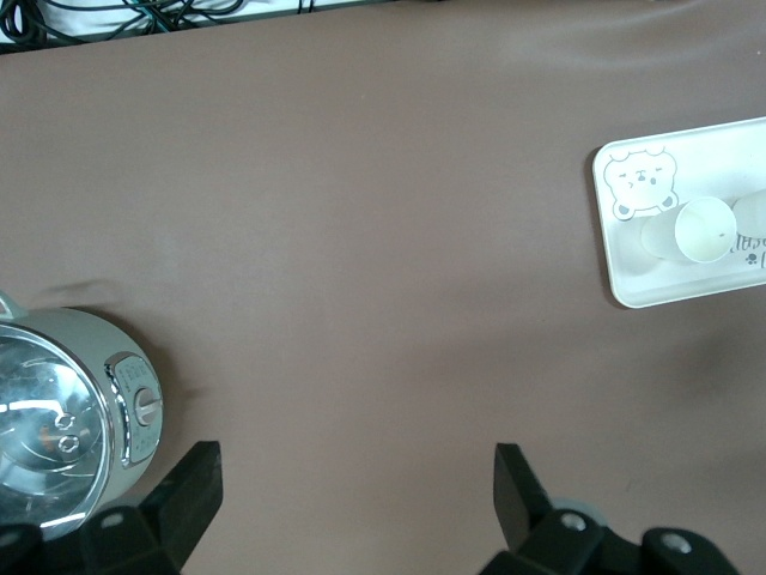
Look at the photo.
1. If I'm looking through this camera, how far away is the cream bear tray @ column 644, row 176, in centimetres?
61.3 cm.
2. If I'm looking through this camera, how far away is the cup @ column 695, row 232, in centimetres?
54.7 cm.
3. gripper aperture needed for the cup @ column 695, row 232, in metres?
0.070 m.
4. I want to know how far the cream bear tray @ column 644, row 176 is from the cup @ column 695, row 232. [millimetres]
110 mm.
